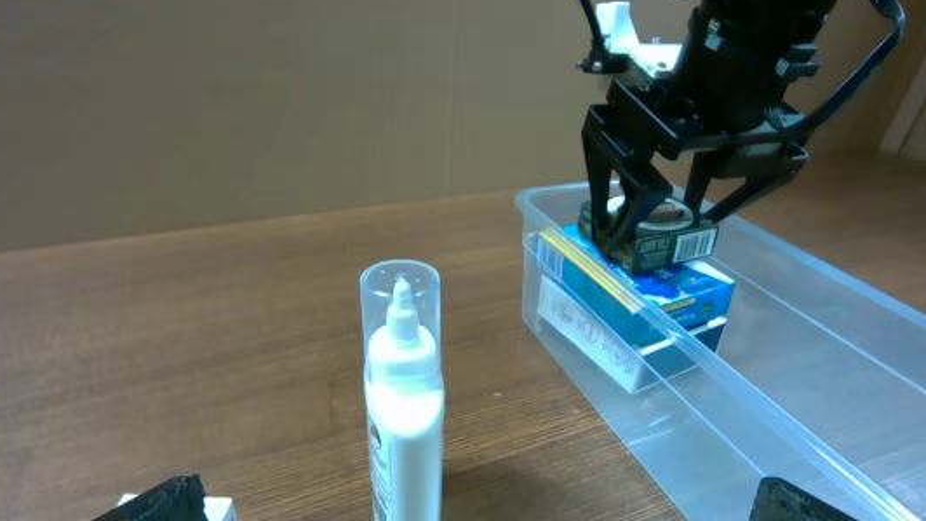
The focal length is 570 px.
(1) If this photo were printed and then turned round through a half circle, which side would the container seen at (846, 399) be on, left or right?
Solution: left
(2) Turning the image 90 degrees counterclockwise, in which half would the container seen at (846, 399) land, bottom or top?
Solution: top
